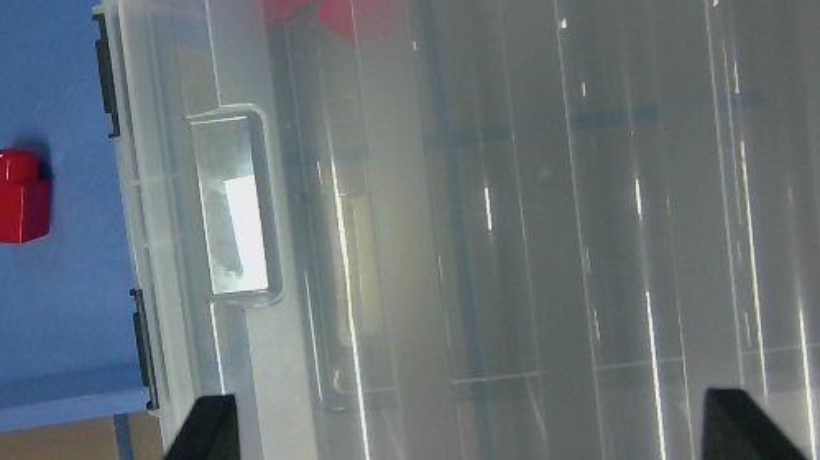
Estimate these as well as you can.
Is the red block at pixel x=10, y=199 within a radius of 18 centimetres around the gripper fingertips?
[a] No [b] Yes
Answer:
a
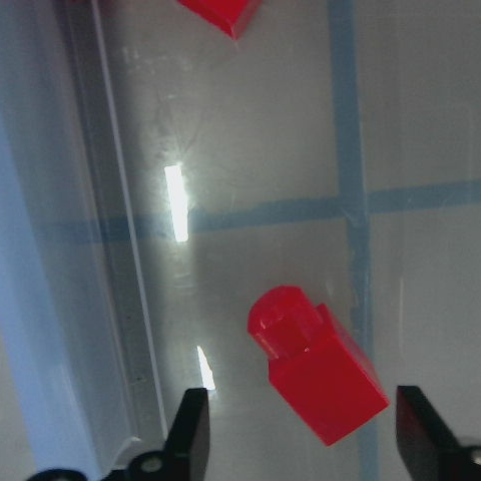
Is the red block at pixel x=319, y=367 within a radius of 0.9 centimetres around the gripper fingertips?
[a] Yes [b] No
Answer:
b
